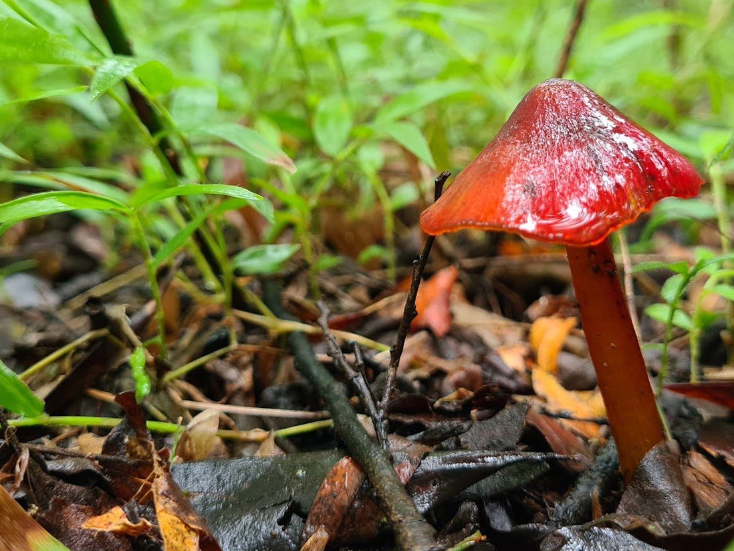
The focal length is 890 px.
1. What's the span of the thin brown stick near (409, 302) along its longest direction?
The length of the thin brown stick near (409, 302) is about 0.044 meters.
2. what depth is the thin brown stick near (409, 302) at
From where the picture was taken, the thin brown stick near (409, 302) is about 0.160 meters away.
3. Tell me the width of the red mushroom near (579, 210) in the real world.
The red mushroom near (579, 210) is approximately 0.049 meters in width.
